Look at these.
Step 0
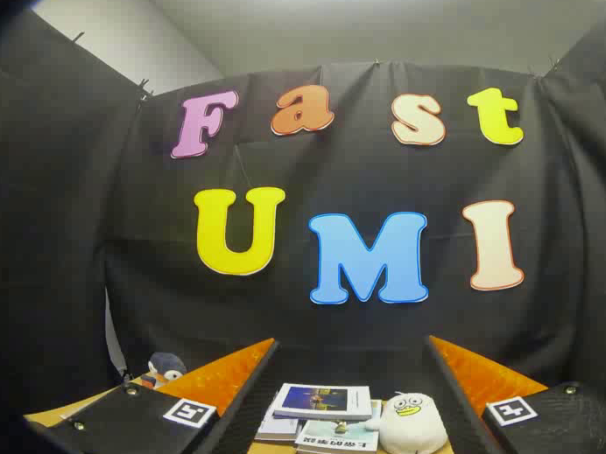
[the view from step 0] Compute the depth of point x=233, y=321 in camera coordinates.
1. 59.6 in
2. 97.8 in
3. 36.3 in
3
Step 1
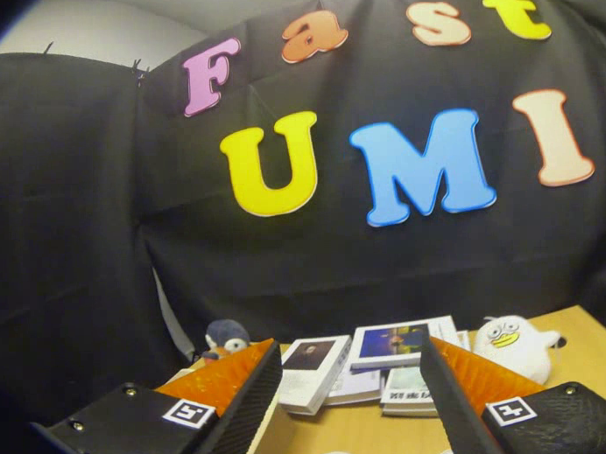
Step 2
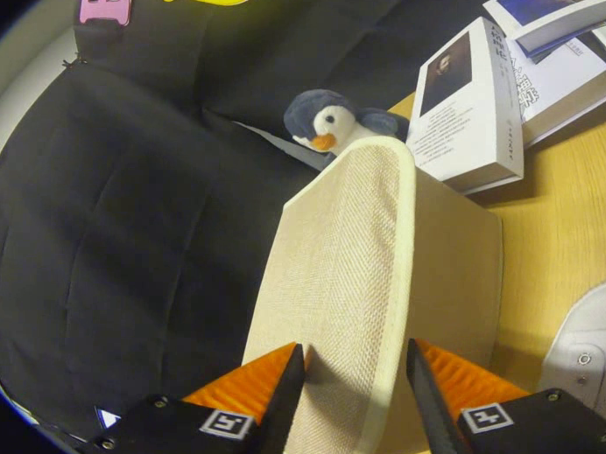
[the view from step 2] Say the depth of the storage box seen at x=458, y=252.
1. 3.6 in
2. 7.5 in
2
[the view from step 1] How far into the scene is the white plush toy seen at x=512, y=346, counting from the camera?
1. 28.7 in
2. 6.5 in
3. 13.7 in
3
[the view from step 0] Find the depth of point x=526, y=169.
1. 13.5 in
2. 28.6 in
2
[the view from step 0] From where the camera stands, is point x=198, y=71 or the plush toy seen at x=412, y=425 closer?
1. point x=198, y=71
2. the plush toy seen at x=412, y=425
2
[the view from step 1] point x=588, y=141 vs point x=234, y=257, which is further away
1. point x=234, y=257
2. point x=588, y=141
1
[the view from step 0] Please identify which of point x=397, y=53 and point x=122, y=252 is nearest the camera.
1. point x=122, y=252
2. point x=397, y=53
1
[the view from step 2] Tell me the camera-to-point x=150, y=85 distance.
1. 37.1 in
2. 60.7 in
1
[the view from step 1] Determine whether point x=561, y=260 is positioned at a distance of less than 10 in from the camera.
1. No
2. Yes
1
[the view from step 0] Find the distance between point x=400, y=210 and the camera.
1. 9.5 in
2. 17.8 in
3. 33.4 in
3
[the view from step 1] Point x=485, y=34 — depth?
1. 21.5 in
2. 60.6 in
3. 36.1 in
1
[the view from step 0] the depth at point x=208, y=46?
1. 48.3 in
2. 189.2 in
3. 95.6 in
3
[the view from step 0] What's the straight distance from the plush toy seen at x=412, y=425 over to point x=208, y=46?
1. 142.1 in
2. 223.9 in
1
